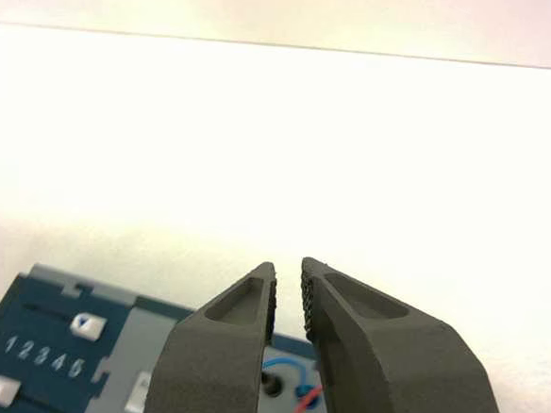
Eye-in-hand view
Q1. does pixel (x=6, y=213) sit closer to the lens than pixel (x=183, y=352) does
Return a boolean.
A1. false

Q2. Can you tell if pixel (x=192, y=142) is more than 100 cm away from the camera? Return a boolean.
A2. false

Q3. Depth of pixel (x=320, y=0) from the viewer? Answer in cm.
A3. About 45.0 cm from the camera.

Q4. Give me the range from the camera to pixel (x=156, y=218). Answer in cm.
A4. 42.4 cm from the camera.

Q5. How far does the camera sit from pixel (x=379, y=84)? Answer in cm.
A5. Its depth is about 46.8 cm.

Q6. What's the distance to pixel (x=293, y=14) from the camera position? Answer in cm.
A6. Pixel (x=293, y=14) sits about 47.7 cm away.

